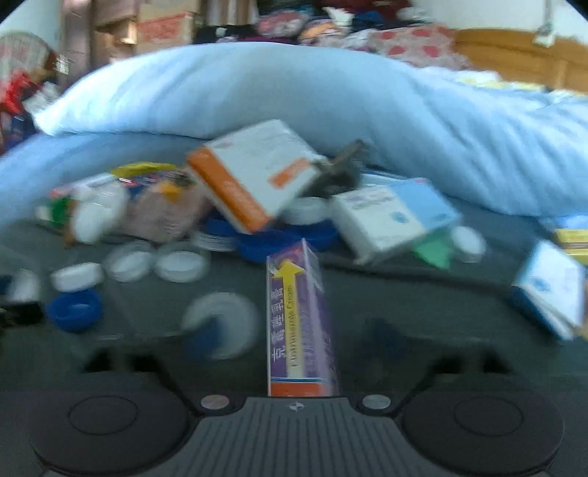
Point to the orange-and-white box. (254, 180)
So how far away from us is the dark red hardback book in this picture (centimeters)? not found
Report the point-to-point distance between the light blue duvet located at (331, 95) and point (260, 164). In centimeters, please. approximately 24.6cm
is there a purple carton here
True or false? true
